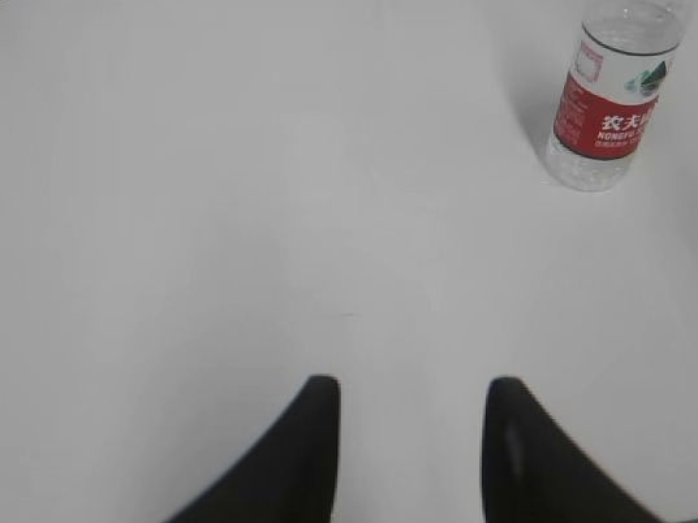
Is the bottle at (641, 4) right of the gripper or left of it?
right
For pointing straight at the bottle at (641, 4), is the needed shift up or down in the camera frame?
up
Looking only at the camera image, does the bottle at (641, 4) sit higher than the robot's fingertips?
yes
